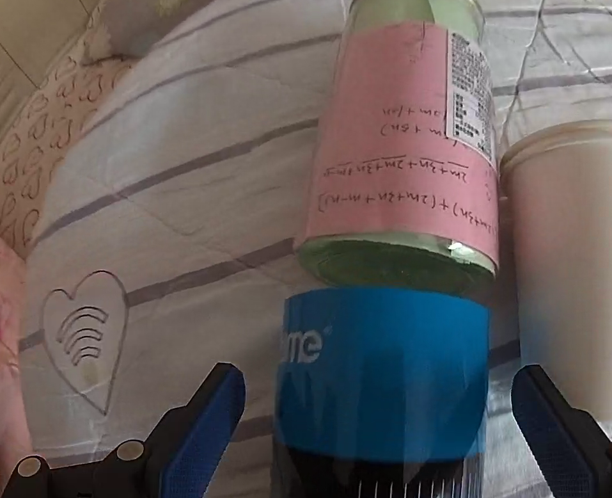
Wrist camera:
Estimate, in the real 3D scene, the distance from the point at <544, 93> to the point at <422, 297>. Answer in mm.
roughly 163 mm
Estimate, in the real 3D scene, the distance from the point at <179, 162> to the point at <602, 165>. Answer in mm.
roughly 188 mm
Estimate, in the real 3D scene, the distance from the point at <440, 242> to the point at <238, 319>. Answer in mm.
roughly 94 mm
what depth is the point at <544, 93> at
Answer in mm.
roughly 177 mm
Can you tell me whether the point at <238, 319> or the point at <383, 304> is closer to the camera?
the point at <383, 304>
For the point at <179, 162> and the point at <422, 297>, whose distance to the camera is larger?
the point at <179, 162>
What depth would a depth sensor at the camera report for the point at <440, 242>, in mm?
roughly 99 mm
